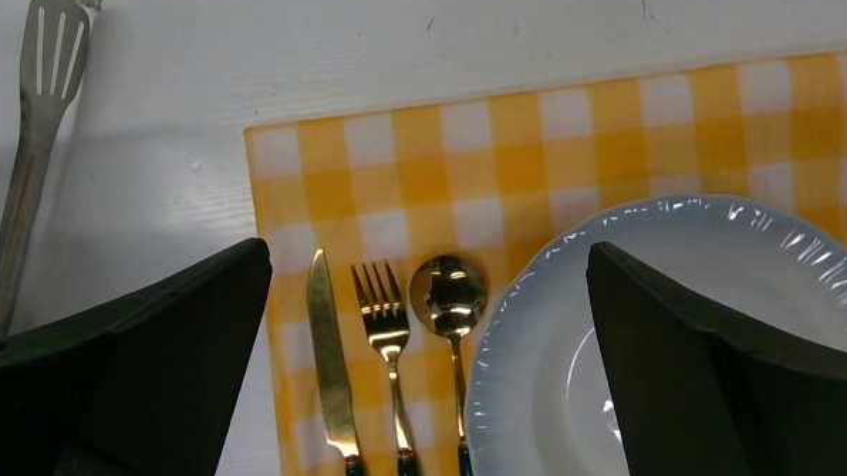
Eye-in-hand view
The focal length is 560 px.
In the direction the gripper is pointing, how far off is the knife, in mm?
57 mm.

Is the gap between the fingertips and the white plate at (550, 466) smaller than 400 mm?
Yes.

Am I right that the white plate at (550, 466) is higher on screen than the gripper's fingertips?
No.

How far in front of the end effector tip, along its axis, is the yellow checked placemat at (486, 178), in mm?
107 mm.

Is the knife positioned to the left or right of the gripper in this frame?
Left.

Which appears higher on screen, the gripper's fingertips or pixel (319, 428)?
The gripper's fingertips.

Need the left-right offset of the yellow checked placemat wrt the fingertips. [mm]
Right by 25 mm.

